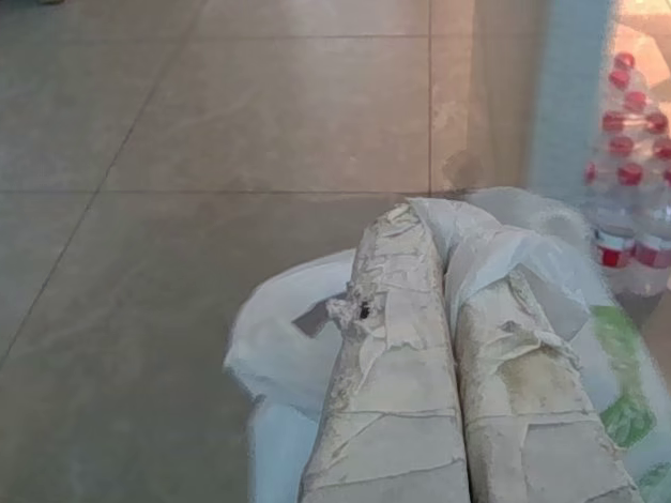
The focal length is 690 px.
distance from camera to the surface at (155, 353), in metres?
1.01 metres
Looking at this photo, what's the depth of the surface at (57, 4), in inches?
77 inches
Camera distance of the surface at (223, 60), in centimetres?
167 centimetres
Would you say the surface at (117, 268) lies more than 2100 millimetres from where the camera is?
No
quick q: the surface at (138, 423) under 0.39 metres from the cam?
No
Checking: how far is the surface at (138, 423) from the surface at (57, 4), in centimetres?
147 centimetres
